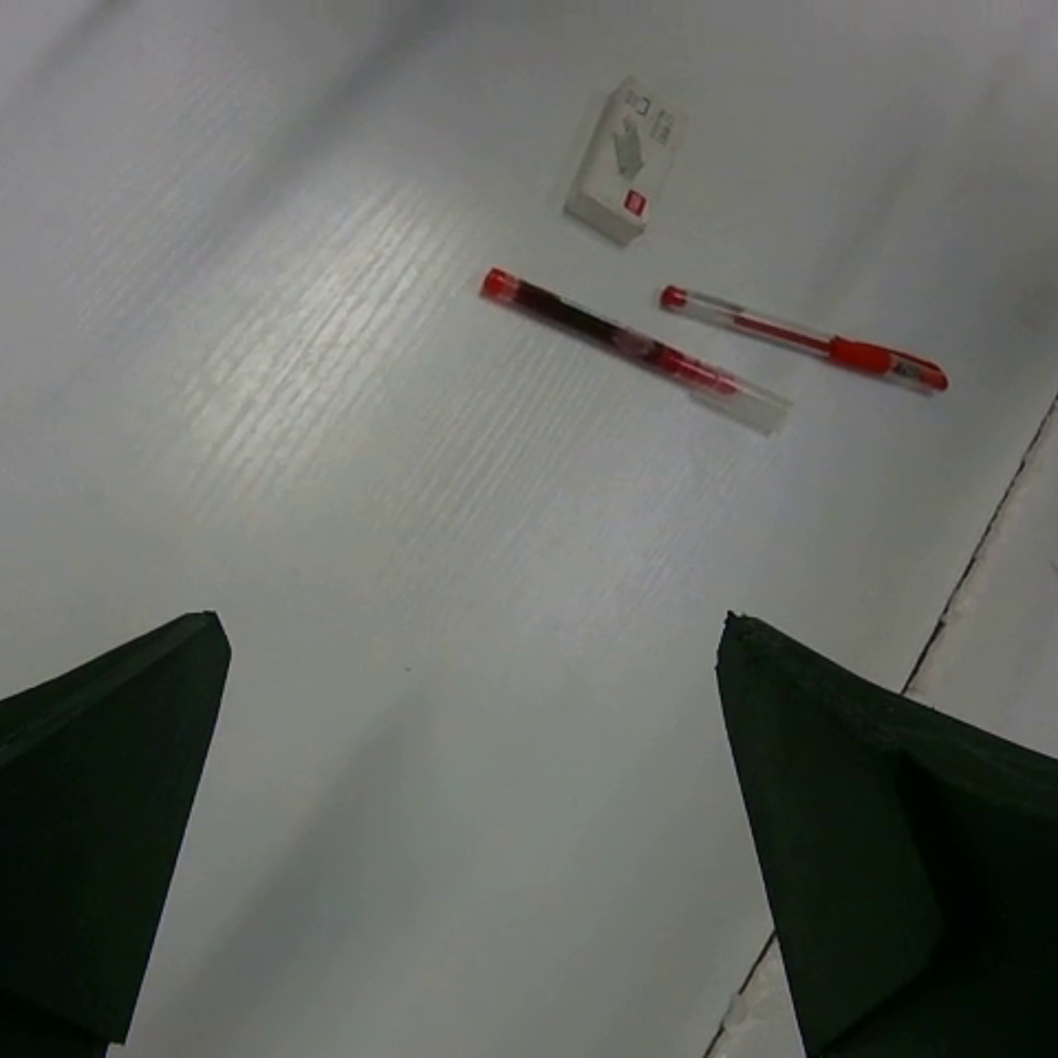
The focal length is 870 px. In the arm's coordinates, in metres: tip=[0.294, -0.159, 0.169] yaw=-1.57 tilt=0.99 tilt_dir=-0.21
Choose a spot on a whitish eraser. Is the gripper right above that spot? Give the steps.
Whitish eraser: at (629, 159)
Where the gripper would land: (345, 621)
Gap right in the picture: about 0.106 m
Gap up in the picture: about 0.176 m
Picture right, in the arm's axes = (cos(yaw), sin(yaw)) = (cos(-1.57), sin(-1.57)) = (0.001, -1.000)
Picture up, in the arm's axes = (-sin(yaw), cos(yaw)) = (1.000, 0.001)
Move = gap right * picture right + gap up * picture up = 0.106 * (0.001, -1.000) + 0.176 * (1.000, 0.001) = (0.176, -0.106) m
New position = tip + move = (0.294, -0.159) + (0.176, -0.106) = (0.470, -0.265) m
Distance to move = sqrt(0.176^2 + (-0.106)^2) = 0.205 m
Lined up (within 0.02 m)? 0.205 >= 0.02, so no
